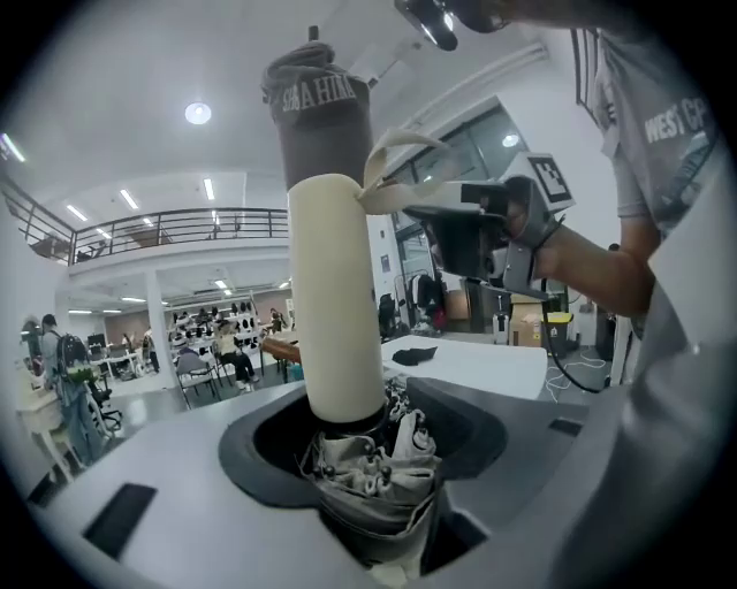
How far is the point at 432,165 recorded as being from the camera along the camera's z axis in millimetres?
3490

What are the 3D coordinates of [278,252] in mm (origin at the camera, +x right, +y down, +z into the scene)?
(-2017, -983, 3727)

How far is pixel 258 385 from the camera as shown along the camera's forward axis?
7.992ft

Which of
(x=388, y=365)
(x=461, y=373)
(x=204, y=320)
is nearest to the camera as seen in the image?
(x=461, y=373)

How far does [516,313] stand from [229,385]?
4.93m

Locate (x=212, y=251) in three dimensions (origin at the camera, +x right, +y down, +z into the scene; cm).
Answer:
(-309.9, -88.6, 280.9)

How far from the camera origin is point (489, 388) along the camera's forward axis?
1.884 ft

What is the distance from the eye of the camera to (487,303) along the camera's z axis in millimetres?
3020

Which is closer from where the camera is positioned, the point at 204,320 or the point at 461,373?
the point at 461,373

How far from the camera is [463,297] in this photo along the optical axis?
341.8cm

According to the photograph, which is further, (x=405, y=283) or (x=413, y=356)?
(x=405, y=283)

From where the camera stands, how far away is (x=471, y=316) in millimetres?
3320

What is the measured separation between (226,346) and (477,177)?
582.3 centimetres

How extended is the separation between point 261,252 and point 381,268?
121.23 inches

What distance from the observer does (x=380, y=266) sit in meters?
4.88

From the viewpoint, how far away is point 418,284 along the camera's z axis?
141.12 inches

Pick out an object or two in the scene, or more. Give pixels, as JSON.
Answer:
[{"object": "folded beige umbrella", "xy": [374, 489]}]

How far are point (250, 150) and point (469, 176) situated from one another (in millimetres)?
5304
